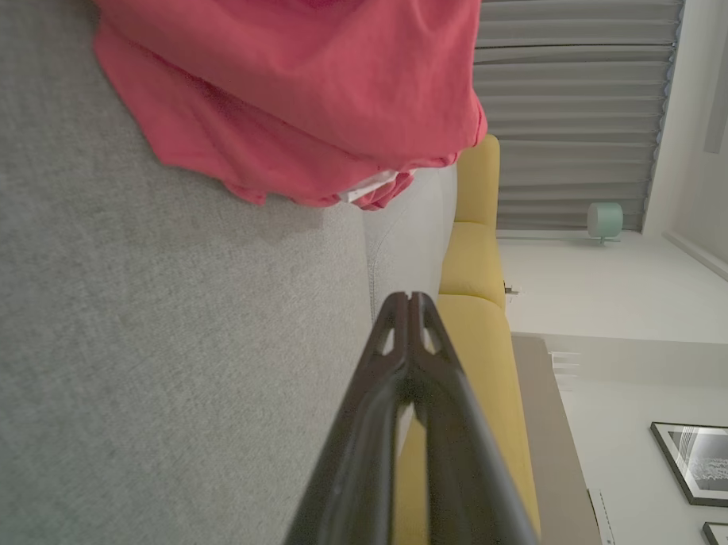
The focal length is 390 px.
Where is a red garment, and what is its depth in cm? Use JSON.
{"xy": [289, 75], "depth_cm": 10.4}
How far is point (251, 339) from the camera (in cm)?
20.0
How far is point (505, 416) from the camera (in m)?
1.100
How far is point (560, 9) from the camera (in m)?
2.990
